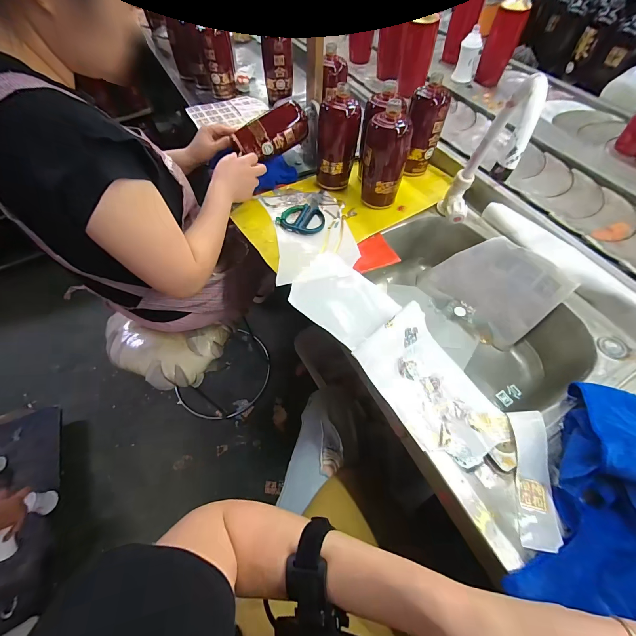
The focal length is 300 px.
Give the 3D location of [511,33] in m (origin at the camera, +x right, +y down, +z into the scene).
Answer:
(0.536, -0.789, 0.830)

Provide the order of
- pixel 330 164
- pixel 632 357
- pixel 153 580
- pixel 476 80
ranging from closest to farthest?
pixel 153 580, pixel 632 357, pixel 330 164, pixel 476 80

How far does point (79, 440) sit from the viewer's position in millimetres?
1037

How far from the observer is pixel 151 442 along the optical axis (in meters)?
1.090

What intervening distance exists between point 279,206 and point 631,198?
74.2cm

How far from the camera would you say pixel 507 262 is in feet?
1.941

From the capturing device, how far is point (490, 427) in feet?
1.371

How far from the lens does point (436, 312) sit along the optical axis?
0.702 meters

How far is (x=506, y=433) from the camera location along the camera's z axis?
1.368 ft

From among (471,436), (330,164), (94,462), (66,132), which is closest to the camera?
(66,132)

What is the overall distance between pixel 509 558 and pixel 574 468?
13.7 centimetres

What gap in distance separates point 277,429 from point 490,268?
0.863 m

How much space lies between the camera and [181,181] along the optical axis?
1.698ft

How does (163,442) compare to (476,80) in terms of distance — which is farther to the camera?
(163,442)

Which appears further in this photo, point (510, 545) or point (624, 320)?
point (624, 320)

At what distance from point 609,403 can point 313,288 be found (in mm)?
462

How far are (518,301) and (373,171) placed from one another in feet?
1.300

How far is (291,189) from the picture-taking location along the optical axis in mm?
689

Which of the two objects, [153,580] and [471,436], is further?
[471,436]

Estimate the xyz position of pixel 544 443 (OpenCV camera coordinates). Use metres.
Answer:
(0.316, 0.175, 0.418)

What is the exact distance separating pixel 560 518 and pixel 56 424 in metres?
1.373

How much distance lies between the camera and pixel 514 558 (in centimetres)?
34.5

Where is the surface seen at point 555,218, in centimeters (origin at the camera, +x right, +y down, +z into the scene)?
(48.5, -20.4, 61.2)
